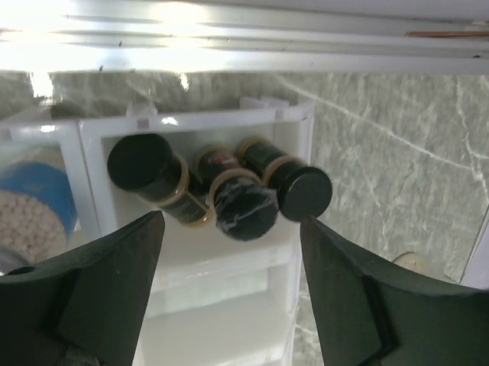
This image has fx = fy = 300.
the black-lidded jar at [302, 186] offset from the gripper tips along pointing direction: 4.2 cm
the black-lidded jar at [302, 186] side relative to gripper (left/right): right
